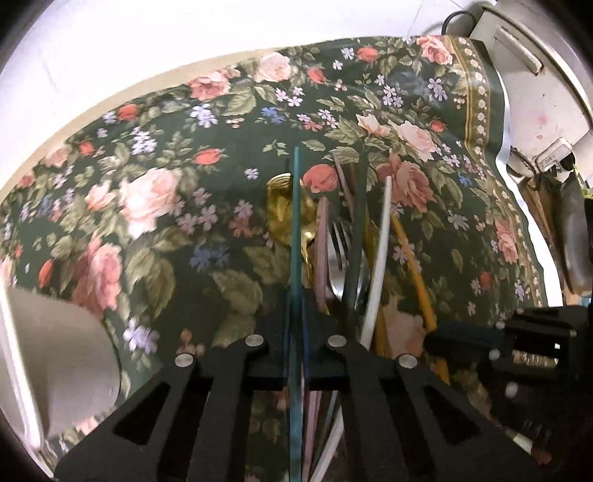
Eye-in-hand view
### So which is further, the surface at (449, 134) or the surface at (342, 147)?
The surface at (449, 134).

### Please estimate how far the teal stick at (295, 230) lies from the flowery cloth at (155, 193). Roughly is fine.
4 inches.

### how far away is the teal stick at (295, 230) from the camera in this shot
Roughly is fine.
5 inches.

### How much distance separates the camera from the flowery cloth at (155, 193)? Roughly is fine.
6 inches.

